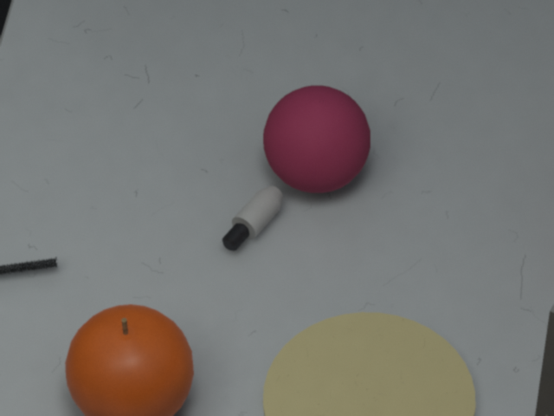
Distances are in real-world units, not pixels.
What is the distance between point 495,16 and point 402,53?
6.1 cm

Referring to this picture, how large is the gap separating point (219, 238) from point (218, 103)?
96mm

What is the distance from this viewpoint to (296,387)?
1.047m

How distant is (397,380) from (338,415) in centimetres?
3.6

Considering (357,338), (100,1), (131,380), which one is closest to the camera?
(131,380)

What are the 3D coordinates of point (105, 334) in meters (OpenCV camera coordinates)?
(-0.081, 0.060, 1.005)

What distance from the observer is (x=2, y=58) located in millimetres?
1200

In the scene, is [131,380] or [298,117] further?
[298,117]

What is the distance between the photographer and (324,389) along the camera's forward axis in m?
1.046

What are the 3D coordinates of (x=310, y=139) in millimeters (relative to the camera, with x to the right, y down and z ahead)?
(17, -35, 1091)

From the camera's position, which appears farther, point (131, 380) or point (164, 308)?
point (164, 308)

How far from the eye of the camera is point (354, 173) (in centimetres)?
111.0

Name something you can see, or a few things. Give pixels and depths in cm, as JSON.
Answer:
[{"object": "plug", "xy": [254, 217], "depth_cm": 110.4}]

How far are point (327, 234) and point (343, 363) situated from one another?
0.086 metres

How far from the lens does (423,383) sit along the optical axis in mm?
1048

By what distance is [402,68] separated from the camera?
46.90 inches

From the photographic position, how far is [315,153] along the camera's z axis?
109.2 cm

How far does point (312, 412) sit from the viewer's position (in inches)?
40.84
